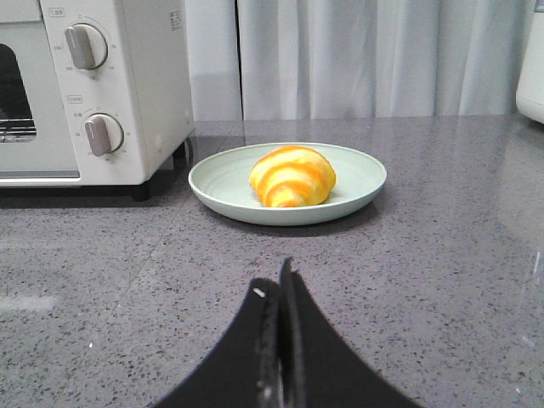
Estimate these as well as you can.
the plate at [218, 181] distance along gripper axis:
13.0 inches
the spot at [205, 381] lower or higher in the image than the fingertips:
lower
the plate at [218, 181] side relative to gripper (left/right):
left
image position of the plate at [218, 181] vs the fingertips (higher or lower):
higher
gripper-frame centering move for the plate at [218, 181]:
2.4 inches left; 2.9 inches down
